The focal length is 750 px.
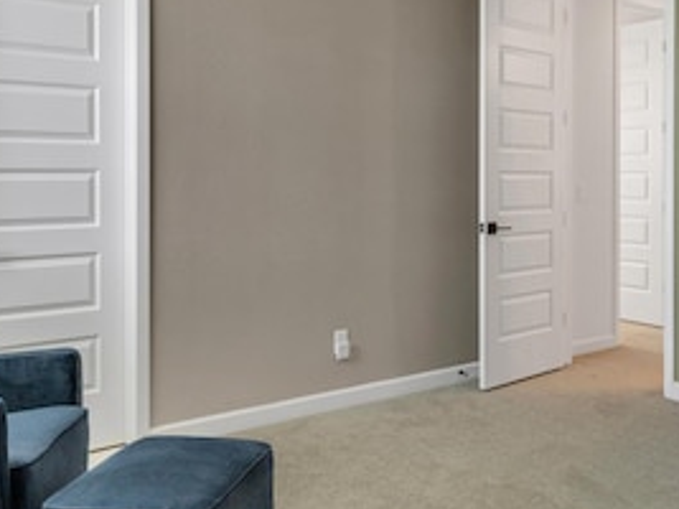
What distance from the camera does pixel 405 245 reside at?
4.06m

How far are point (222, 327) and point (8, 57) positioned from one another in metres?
1.45

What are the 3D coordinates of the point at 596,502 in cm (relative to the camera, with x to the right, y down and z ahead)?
(93, 88, 270)

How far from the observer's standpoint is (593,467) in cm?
301

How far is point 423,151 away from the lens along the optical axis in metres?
4.07

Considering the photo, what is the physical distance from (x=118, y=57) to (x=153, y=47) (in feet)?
0.51

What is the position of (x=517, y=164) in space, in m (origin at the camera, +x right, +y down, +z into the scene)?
(1.01, -0.51, 4.09)

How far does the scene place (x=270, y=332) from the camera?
3.67 meters

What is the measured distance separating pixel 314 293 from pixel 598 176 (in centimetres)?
230

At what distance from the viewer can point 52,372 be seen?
2.61 m

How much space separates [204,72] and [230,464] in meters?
1.91

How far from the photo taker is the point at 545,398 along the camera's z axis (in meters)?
3.93

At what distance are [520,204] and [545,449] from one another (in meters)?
1.44

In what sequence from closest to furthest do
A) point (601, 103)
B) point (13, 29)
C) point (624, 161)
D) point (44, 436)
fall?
1. point (44, 436)
2. point (13, 29)
3. point (601, 103)
4. point (624, 161)

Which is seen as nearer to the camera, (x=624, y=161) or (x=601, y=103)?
(x=601, y=103)

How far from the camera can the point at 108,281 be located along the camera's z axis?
3.32 meters

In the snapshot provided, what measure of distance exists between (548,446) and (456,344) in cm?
112

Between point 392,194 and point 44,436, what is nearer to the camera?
point 44,436

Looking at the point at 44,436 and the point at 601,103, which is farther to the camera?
the point at 601,103

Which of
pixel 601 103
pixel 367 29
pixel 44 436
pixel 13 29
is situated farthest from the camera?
pixel 601 103

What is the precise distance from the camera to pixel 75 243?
324 centimetres

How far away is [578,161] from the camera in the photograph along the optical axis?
478 centimetres

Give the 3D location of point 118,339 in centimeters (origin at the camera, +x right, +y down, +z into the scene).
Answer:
(-93, 35, 337)
